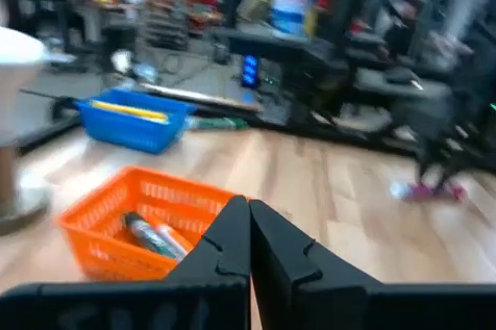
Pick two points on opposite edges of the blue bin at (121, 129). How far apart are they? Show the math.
Real span ≈ 15.9 cm
Edge pixels: (78, 106), (182, 131)
Span in pixels = √((182 − 78)² + (131 − 106)²) = 107 px
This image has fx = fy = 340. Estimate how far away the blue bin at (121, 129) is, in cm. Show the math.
Depth = focal length × real span / span in pixels = 340 × 15.9 / 107 = 50.5 cm
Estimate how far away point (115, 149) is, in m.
0.503
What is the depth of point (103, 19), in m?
4.026
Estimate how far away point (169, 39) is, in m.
4.764
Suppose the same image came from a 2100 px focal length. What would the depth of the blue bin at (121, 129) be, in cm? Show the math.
Depth = focal length × real span / span in pixels = 2100 × 15.9 / 107 = 312.1 cm
